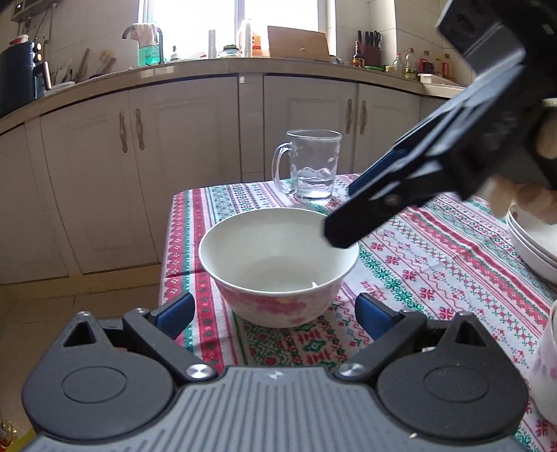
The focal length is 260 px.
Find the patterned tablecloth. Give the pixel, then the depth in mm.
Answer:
(434, 264), 236 mm

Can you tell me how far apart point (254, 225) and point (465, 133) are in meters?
0.178

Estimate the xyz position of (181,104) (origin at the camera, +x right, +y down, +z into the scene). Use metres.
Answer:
(-0.309, -0.424, 0.739)

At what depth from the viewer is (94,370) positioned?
0.154 ft

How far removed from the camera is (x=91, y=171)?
28.80 inches

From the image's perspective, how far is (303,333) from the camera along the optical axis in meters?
0.173

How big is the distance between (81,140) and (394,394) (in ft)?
3.276

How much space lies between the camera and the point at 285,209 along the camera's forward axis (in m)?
0.227

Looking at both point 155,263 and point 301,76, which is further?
point 155,263

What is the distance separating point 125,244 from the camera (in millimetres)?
900

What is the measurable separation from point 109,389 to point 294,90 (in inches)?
37.74

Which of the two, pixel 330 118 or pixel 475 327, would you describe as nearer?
pixel 475 327

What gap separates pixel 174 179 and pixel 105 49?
883 mm

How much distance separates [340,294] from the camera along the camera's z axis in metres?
0.209

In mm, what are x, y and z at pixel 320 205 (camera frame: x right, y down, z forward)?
(64, -38, 363)

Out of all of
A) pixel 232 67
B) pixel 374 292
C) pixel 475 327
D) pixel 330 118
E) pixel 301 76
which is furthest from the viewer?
pixel 330 118

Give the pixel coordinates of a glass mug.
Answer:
(309,167)

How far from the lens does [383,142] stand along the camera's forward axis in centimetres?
102.5

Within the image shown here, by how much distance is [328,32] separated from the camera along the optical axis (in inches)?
47.37
